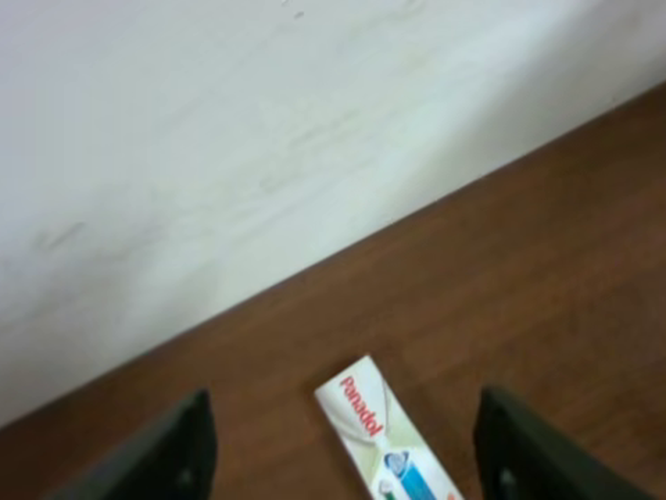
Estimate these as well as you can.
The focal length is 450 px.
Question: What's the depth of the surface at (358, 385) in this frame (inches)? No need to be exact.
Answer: 14 inches

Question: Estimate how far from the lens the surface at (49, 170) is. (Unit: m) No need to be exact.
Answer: 0.29 meters

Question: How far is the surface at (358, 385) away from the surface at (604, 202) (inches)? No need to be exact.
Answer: 10 inches

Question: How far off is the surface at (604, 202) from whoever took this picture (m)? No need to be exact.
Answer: 0.38 meters

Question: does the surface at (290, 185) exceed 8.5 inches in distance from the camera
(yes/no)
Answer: yes

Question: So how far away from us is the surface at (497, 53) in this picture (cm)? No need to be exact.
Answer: 34 centimeters

